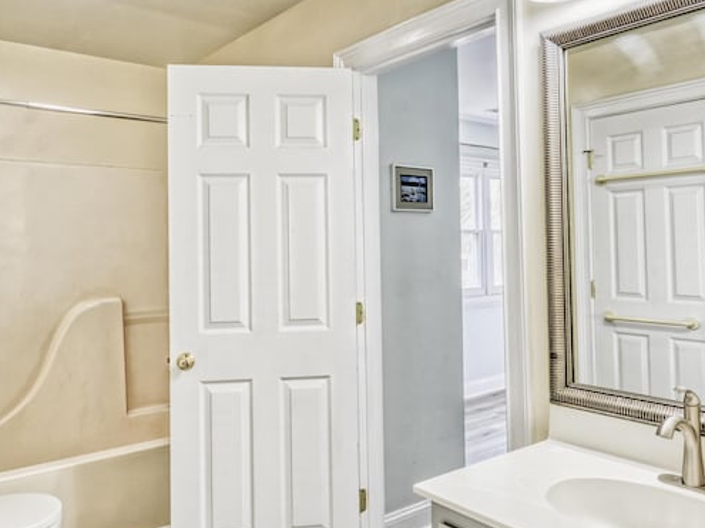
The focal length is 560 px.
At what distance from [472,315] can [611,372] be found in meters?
3.77

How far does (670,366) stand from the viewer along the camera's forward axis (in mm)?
1379

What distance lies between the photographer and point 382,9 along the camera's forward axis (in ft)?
7.07

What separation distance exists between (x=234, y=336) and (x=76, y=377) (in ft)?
3.80

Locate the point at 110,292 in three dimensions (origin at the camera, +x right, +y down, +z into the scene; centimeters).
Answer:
(-130, 15, 302)

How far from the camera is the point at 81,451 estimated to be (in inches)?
108

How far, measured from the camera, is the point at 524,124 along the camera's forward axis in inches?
65.2

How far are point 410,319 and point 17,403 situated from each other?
1935 mm

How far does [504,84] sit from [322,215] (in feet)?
2.74

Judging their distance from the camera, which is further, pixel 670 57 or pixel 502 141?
pixel 502 141

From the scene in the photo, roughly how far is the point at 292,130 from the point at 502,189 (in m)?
0.89

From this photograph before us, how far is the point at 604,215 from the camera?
4.95ft

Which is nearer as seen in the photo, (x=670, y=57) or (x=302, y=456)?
(x=670, y=57)

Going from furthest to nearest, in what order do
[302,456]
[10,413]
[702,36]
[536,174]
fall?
[10,413], [302,456], [536,174], [702,36]

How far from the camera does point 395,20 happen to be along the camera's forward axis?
2.10m

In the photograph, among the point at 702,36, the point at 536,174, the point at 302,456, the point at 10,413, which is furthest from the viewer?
the point at 10,413

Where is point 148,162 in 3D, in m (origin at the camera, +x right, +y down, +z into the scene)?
(-1.15, -0.57, 3.20)

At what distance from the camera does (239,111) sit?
2.18 metres

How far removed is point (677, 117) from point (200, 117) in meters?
1.60

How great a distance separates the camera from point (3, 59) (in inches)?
111

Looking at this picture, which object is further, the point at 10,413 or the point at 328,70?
the point at 10,413

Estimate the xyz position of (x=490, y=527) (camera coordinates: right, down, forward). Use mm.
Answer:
(280, 534, 1121)

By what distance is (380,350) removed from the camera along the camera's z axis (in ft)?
7.64
